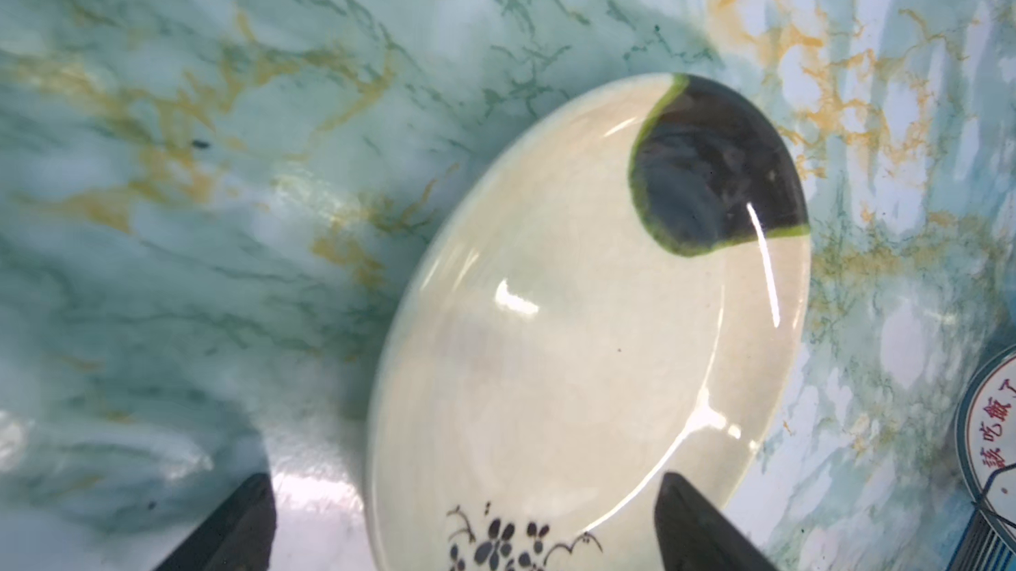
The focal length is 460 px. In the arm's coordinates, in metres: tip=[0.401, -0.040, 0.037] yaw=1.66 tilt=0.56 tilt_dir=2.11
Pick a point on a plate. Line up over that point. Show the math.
Plate: at (559, 365)
Where the gripper would land: (423, 452)
Gap right in the image ≈ 0.044 m
Gap up in the image ≈ 0.008 m
Image right, in the arm's axes = (cos(yaw), sin(yaw)) = (cos(1.66), sin(1.66)) = (-0.089, 0.996)
Image up, in the arm's axes = (-sin(yaw), cos(yaw)) = (-0.996, -0.089)
Move = gap right × image right + gap up × image up = 0.044 × (-0.089, 0.996) + 0.008 × (-0.996, -0.089) = (-0.012, 0.043) m
Target = tip + move = (0.401, -0.040) + (-0.012, 0.043) = (0.389, 0.003) m
Distance to move = √((-0.012)² + 0.043²) = 0.045 m
Lined up already (within 0.02 m)? 0.045 ≥ 0.02, so no
